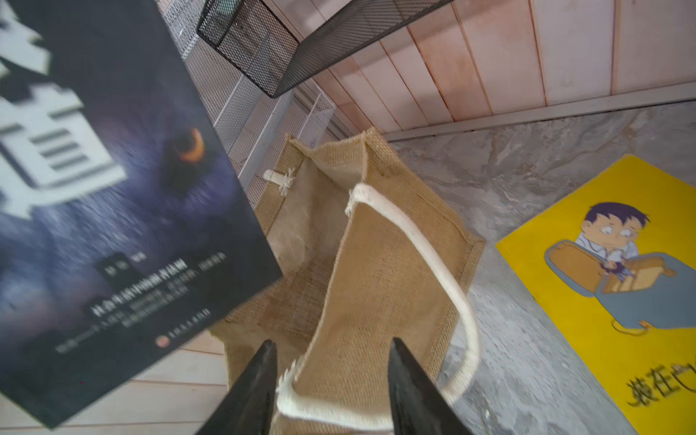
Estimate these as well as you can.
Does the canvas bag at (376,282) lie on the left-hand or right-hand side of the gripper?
right
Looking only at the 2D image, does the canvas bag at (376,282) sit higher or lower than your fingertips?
higher
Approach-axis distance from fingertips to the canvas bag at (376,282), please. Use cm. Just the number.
11.3
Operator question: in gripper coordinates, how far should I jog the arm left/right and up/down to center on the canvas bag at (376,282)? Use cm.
right: 3.7 and down: 6.4
